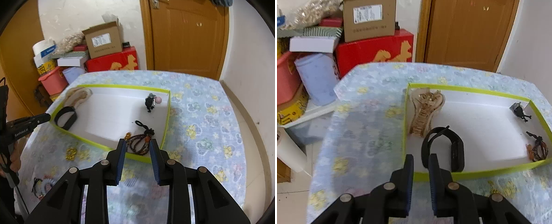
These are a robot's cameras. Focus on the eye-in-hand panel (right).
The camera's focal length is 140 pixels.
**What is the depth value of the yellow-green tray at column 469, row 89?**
roughly 24.4 cm

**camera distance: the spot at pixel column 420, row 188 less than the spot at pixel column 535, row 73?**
yep

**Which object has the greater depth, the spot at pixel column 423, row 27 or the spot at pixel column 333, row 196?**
the spot at pixel column 423, row 27

